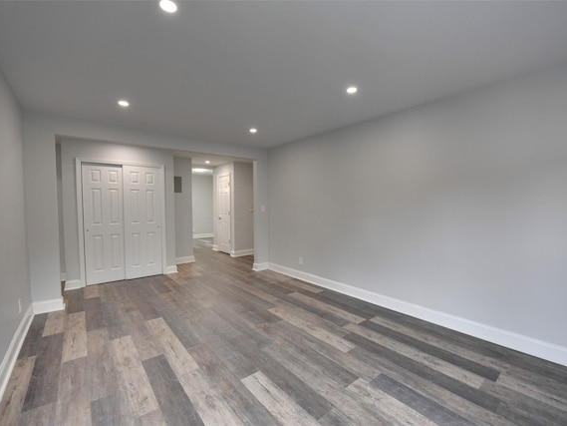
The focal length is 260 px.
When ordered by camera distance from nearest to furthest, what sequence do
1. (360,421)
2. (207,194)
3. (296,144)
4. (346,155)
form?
1. (360,421)
2. (346,155)
3. (296,144)
4. (207,194)

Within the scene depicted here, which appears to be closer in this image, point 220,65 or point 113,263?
point 220,65

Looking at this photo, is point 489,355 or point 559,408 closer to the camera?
point 559,408

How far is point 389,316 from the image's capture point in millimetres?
3218

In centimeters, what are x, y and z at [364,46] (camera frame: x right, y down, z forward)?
(61, -126, 198)

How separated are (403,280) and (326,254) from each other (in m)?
1.30

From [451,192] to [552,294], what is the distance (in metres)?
1.23

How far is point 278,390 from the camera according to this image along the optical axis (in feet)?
6.35

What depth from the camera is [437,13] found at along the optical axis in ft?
5.39

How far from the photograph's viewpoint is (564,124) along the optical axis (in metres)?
2.26

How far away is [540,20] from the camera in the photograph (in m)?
1.71

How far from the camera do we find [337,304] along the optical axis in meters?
3.58

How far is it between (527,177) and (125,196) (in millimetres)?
5465

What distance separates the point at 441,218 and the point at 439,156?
716 millimetres

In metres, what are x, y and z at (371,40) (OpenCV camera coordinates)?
(0.64, -1.26, 1.91)

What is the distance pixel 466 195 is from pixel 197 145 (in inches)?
160

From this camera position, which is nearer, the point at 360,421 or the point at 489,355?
the point at 360,421

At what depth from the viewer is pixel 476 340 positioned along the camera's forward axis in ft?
8.69

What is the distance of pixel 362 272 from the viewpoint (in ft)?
12.5

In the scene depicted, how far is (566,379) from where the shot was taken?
207 centimetres

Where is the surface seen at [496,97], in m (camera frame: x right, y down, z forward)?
(2.10, -1.14, 2.58)

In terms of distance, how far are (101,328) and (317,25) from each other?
3563mm

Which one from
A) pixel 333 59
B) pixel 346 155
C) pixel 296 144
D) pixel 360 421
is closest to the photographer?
pixel 360 421
